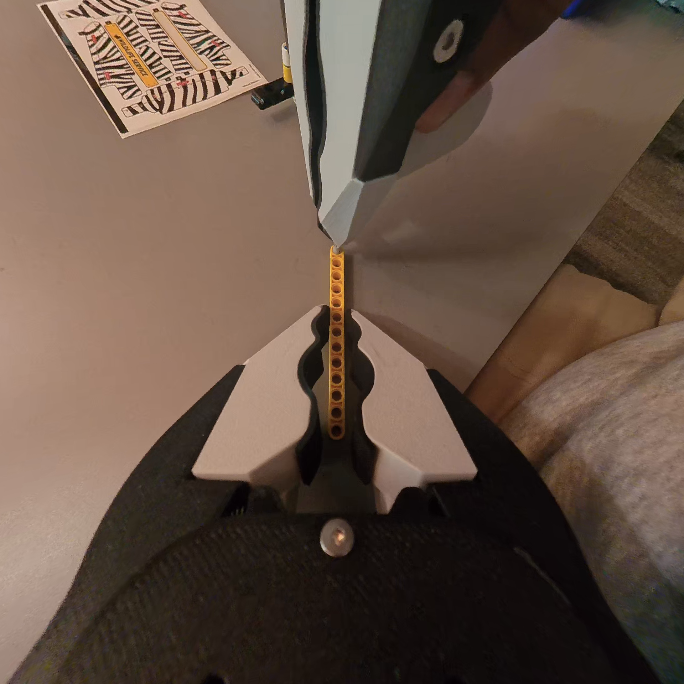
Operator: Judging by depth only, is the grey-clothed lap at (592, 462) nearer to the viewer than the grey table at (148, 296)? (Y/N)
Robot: Y
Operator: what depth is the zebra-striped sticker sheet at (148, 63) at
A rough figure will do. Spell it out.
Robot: twenty centimetres
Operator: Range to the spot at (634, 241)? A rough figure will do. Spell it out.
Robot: one hundred ten centimetres
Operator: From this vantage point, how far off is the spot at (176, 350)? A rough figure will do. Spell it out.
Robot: fourteen centimetres
